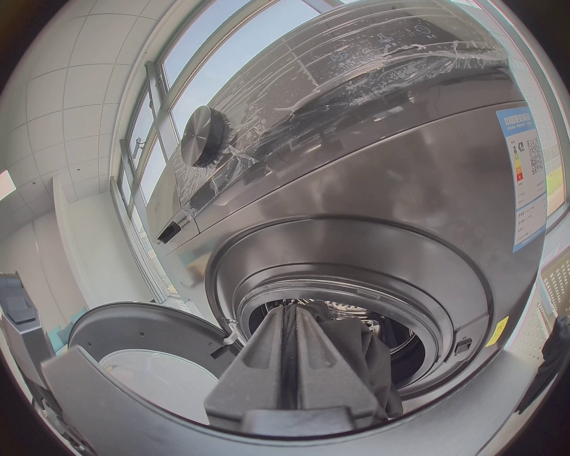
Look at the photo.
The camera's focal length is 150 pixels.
Query: Camera-wise, point (205, 305) or point (207, 124), which is closer?
Result: Point (207, 124).
Query: depth from camera for point (228, 142)
Roughly is fine.
Result: 11 cm.
Query: How far does the camera sit from point (380, 201)? Roughly is fine.
Result: 9 cm.
Query: depth from camera for point (207, 243)
Roughly is fine.
Result: 19 cm.
Query: what depth is point (182, 221) at
Roughly is fine.
Result: 19 cm.
Query: Depth reading at point (323, 116)? Roughly is fine.
Result: 8 cm.
